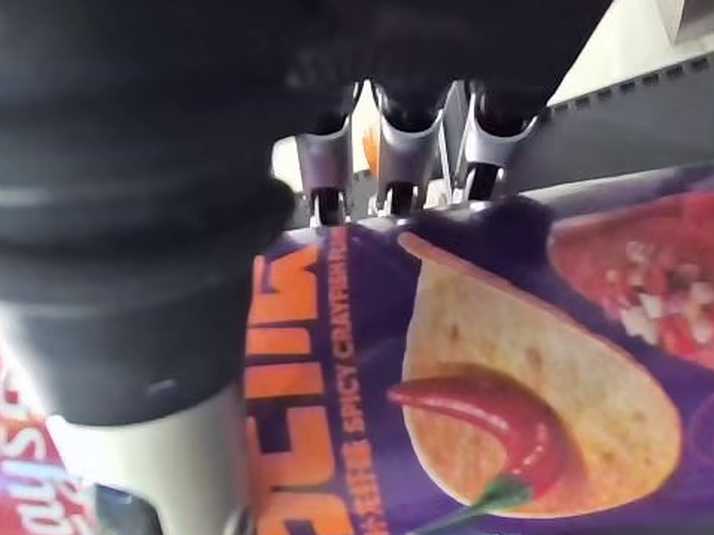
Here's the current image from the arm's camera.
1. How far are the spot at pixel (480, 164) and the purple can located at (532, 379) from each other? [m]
0.07 m.
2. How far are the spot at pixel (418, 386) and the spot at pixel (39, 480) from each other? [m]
0.08 m.
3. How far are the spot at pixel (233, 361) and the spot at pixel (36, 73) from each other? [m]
0.04 m.
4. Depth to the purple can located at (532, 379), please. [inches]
3 in.
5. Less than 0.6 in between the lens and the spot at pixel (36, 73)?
Nope.
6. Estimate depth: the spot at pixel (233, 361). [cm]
6 cm.
